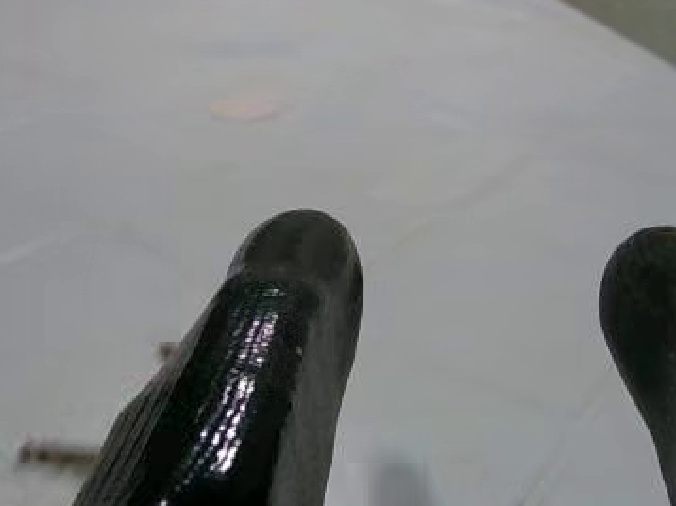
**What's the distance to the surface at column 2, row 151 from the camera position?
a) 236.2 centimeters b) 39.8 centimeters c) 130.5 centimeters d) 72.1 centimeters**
b

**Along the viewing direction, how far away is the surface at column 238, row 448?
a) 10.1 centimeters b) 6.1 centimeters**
b

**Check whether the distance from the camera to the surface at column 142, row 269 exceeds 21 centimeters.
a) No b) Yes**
b

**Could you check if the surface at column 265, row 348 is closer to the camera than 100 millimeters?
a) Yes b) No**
a

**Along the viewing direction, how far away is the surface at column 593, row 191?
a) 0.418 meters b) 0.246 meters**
a

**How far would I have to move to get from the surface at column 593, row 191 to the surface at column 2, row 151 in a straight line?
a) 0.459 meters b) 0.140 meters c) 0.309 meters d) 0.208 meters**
c

